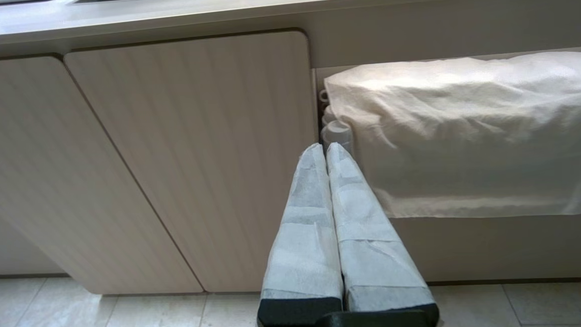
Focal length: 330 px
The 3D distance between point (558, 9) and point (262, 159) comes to 54 cm.
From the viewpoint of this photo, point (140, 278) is 107 cm away.
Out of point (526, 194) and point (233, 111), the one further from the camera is point (526, 194).
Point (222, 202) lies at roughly 78 cm from the camera.
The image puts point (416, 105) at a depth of 79 cm.
